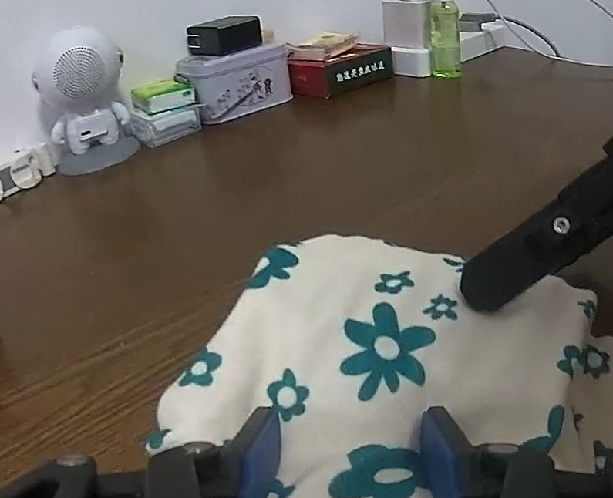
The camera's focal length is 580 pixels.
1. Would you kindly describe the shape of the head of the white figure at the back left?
Its head is round, like a ball.
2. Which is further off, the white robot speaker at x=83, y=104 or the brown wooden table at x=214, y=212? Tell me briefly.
I think the white robot speaker.
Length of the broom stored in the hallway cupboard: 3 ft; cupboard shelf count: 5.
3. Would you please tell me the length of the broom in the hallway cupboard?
The broom is noted as being 3 ft long.
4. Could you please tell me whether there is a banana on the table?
No, there is no banana in view.
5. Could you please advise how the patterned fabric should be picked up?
Please pinch a raised fold of the fabric gently between the jaws and lift it slowly so that it doesn't snag.
